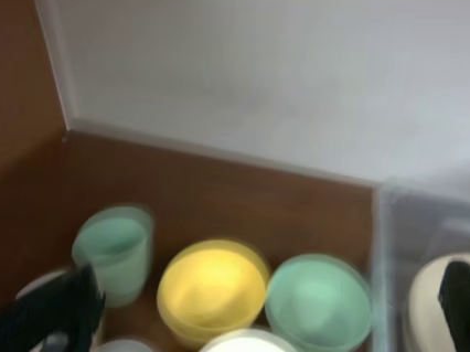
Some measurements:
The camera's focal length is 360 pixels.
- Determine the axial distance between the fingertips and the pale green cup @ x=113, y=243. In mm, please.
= 269
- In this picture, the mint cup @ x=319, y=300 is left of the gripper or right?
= right
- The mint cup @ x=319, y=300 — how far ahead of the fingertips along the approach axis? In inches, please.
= 10.0
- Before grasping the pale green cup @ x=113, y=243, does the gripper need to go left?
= yes
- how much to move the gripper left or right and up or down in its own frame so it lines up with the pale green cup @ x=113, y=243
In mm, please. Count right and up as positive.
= [-196, -214]
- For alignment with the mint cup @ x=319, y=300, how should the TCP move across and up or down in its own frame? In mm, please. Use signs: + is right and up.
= [56, -293]
